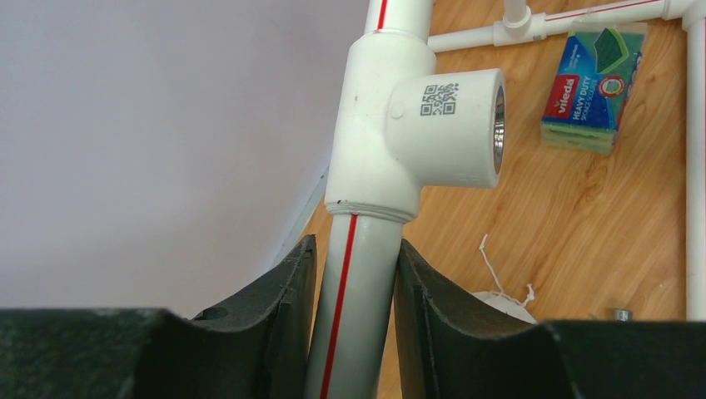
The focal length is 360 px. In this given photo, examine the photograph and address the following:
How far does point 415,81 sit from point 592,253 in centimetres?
40.1

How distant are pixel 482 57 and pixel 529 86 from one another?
0.087m

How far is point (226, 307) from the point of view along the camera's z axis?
0.079 m

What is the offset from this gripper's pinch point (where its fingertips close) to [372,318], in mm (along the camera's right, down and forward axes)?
(6, 19, -37)

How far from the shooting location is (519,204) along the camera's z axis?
46.1 cm

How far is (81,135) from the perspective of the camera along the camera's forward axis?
0.347m

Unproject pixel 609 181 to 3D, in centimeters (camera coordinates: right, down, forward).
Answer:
(29.3, -2.5, 41.9)

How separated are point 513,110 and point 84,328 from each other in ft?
1.748

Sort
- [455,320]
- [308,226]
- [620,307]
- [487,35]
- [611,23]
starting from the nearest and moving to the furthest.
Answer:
[455,320]
[620,307]
[611,23]
[487,35]
[308,226]

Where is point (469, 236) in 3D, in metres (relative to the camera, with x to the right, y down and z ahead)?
(0.148, 0.045, 0.483)

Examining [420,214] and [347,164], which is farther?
[420,214]

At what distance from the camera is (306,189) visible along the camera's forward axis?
0.627 m

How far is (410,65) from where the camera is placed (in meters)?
0.120

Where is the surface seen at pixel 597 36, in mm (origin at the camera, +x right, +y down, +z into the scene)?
(267, -188, 399)

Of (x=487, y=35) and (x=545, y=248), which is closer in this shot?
(x=545, y=248)

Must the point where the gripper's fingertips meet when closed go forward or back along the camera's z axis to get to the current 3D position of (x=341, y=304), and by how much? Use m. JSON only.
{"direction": "back", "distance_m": 0.037}

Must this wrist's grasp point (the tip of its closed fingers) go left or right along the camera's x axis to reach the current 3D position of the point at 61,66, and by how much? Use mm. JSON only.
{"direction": "left", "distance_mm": 262}

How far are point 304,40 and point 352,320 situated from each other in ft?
1.506

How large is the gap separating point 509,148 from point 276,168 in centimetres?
33.8

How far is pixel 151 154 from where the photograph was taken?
404 millimetres

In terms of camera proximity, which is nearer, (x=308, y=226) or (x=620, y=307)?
(x=620, y=307)

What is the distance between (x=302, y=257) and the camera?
0.384 feet

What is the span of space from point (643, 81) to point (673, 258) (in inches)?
8.25

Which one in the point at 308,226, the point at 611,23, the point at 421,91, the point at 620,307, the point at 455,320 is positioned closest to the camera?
the point at 455,320

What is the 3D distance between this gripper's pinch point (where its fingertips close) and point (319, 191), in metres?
0.484

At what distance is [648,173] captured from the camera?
0.402 metres

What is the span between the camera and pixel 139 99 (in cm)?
37.0
